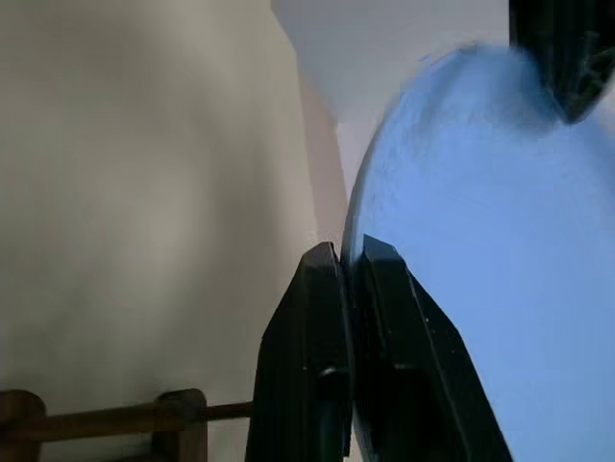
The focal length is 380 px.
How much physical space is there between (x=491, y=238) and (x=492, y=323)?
32 millimetres

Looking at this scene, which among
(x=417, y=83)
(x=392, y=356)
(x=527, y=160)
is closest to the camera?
(x=392, y=356)

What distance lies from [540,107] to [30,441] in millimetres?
230

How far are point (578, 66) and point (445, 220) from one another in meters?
0.08

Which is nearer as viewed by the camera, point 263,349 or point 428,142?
point 263,349

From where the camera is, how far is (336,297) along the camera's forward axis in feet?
0.23

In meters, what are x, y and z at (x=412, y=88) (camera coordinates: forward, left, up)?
(0.113, -0.033, 0.042)

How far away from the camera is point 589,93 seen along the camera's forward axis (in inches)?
5.76

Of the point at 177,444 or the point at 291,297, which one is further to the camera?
the point at 177,444

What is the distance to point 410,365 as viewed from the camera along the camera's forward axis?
0.06 meters

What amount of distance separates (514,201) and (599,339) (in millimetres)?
69

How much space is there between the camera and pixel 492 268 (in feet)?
0.46

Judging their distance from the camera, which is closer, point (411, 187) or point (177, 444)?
point (411, 187)

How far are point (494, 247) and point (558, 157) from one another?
0.197 ft

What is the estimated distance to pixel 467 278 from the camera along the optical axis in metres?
0.13

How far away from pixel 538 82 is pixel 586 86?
1.6 cm

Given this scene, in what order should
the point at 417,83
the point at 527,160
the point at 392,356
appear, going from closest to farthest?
1. the point at 392,356
2. the point at 417,83
3. the point at 527,160

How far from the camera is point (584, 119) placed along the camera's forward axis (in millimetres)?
162

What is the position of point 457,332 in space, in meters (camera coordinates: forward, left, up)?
(0.067, -0.027, -0.018)

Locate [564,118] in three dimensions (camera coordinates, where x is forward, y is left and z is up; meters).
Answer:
(0.161, -0.112, 0.048)

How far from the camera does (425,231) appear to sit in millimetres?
126

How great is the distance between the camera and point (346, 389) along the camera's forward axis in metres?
0.06

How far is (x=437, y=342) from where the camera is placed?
0.210ft
